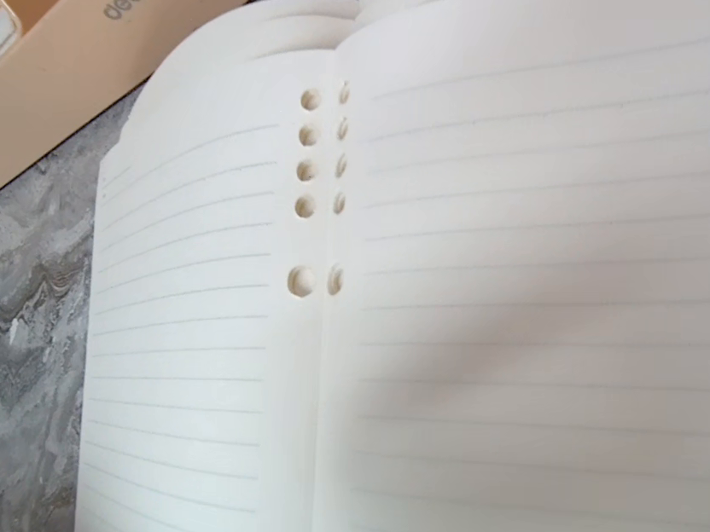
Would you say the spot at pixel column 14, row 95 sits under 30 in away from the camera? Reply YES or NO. YES.
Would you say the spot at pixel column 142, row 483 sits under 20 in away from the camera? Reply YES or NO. YES.
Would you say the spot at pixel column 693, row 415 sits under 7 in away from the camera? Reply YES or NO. YES.
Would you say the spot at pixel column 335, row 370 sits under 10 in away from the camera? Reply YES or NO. YES.
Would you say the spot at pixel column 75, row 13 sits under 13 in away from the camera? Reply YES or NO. YES.
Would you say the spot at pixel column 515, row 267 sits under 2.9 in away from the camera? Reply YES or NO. NO.
